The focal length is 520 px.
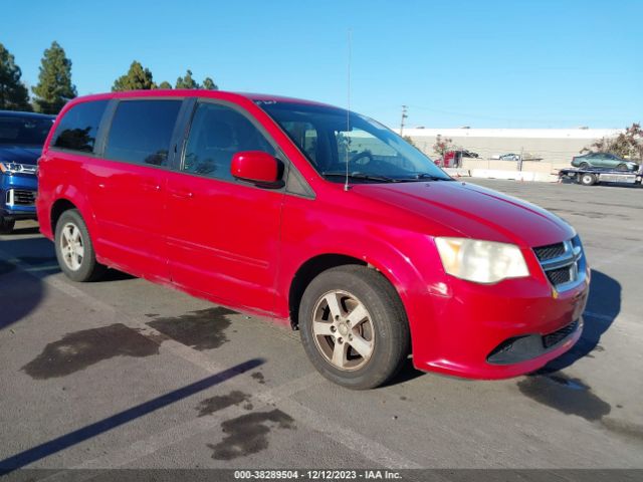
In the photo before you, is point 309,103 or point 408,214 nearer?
point 408,214

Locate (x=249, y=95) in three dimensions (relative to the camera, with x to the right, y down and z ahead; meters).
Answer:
(-0.56, -1.12, 4.05)

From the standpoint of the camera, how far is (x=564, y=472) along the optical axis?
99.7 inches

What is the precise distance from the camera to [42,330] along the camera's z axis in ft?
13.5

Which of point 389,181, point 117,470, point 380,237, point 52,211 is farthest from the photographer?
point 52,211

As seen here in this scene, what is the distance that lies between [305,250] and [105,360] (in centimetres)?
160

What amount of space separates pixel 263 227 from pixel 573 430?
2221mm

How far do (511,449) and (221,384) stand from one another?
173 cm

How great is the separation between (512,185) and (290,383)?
23905mm

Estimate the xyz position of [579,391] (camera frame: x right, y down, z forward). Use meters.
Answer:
(1.67, 0.97, 3.40)

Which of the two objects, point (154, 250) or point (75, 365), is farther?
point (154, 250)

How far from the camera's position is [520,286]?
2865mm

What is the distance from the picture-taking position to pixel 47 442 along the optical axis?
8.63 feet

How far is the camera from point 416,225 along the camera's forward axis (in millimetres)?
2943

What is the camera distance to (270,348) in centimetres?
388

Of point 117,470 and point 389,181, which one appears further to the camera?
point 389,181

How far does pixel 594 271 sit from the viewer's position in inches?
257

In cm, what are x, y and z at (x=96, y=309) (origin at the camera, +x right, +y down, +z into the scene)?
(-198, 61, 462)

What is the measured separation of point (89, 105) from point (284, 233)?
313 centimetres

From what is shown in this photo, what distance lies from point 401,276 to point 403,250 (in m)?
0.15

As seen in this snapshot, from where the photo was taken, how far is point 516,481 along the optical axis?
2451mm

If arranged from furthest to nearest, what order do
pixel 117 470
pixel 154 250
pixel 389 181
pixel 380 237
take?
1. pixel 154 250
2. pixel 389 181
3. pixel 380 237
4. pixel 117 470

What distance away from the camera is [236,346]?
12.8ft
